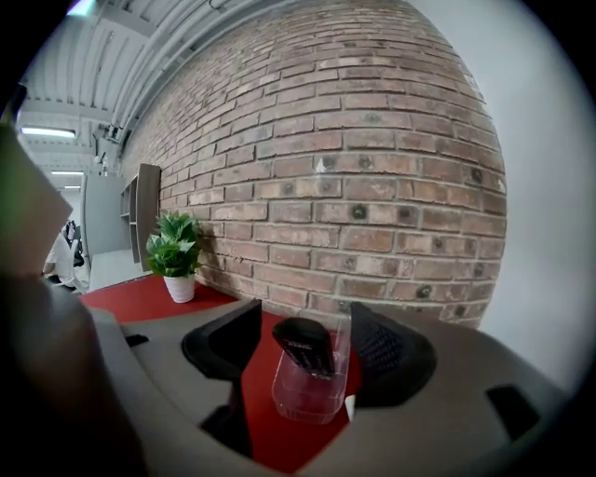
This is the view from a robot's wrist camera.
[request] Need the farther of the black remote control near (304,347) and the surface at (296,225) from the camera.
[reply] Farther: the surface at (296,225)
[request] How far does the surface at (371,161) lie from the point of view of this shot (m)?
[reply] Depth: 0.276 metres.
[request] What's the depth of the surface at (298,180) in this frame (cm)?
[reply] Depth: 33.6 centimetres.
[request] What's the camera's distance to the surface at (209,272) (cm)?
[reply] The depth is 48.3 centimetres.
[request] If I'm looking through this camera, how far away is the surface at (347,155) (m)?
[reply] That's 0.291 metres.
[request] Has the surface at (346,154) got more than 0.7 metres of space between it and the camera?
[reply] no
